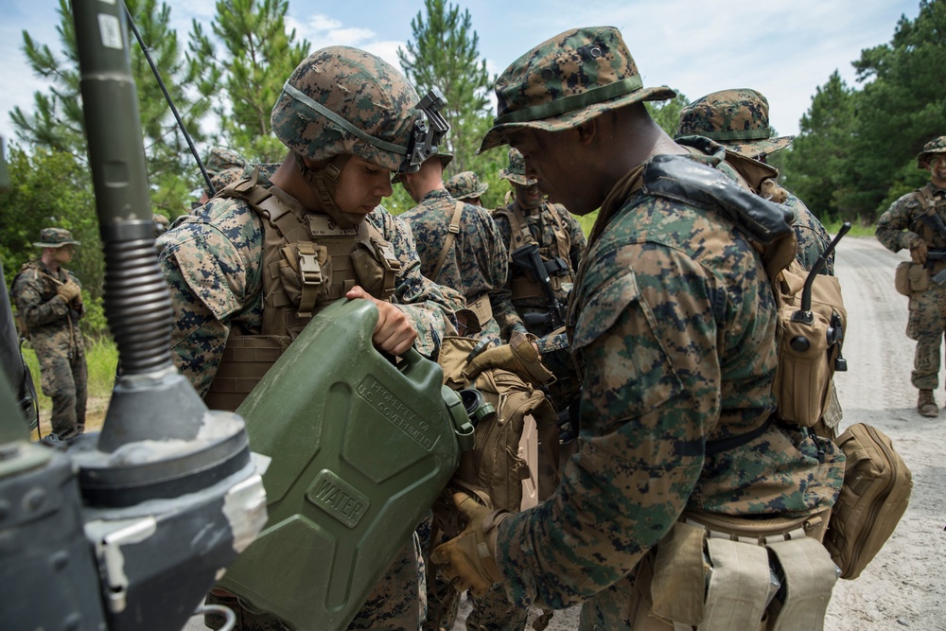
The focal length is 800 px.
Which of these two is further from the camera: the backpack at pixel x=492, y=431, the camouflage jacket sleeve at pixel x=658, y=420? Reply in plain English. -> The backpack, it's more distant.
